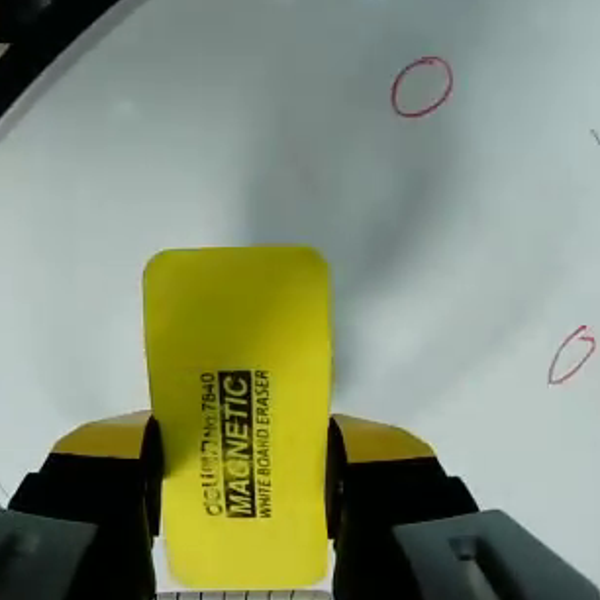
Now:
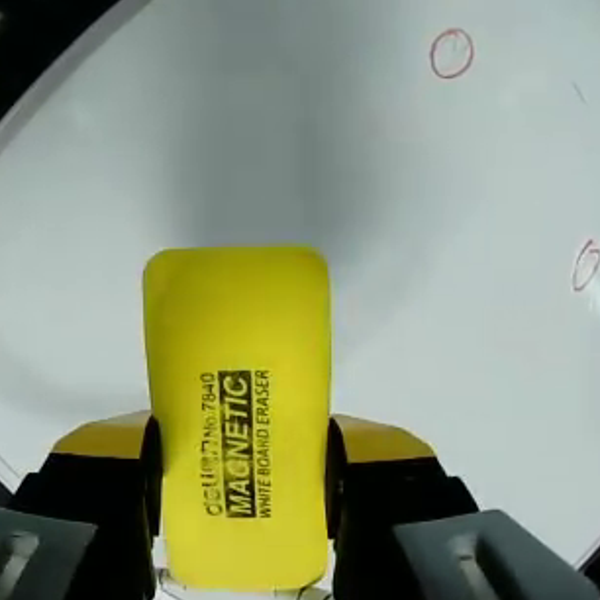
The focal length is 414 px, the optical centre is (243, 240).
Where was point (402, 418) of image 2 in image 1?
hidden
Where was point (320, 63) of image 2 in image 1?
[260, 98]
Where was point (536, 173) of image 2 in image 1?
[518, 237]
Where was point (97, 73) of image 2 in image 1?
[58, 102]
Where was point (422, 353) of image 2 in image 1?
hidden
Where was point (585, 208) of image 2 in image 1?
[583, 285]
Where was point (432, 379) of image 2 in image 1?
hidden
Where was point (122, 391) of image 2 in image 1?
[50, 393]
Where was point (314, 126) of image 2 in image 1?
[242, 167]
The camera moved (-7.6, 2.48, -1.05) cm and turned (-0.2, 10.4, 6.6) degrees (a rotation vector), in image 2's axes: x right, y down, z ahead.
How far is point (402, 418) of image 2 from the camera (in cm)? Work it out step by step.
Match in image 1: hidden, so can't triangulate
Estimated depth ≈ 19.9 cm
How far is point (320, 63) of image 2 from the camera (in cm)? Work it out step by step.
Match in image 1: (260, 98)
Lens distortion: too large to triangulate
Estimated depth ≈ 20.4 cm
